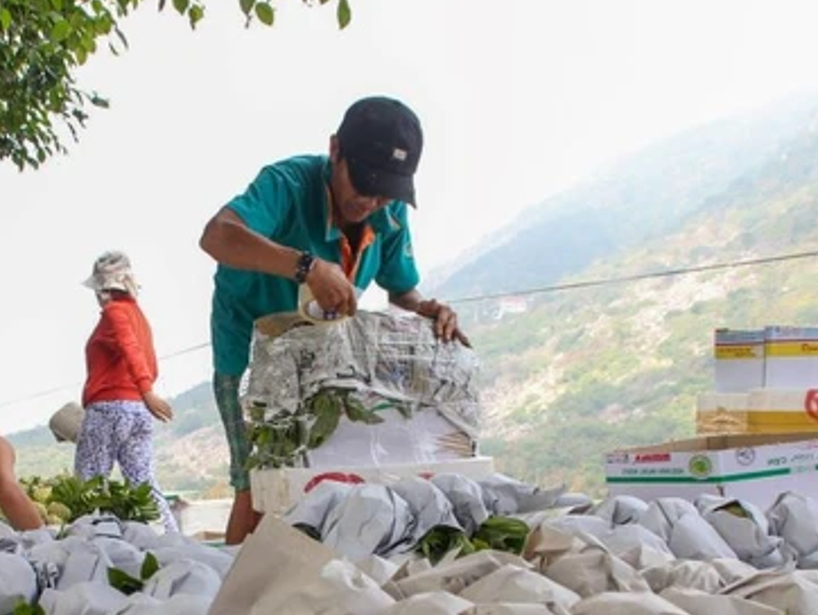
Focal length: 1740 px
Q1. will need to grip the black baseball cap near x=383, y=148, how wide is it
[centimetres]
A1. 14.7

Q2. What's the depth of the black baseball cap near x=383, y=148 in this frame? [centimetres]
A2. 320.5

